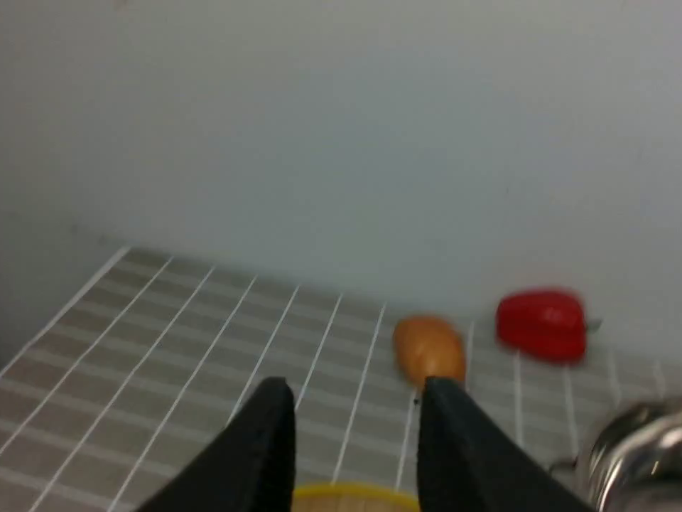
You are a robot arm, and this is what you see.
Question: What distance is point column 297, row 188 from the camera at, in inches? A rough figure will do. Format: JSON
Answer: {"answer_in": 24}

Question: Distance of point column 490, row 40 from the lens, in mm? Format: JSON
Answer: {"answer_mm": 528}

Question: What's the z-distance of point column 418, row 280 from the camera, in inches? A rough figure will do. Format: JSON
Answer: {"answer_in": 26}

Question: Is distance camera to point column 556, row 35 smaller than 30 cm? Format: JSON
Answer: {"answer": false}

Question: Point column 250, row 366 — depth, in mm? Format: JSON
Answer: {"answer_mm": 557}

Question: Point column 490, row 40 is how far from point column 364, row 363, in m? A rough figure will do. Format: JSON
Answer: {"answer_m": 0.30}

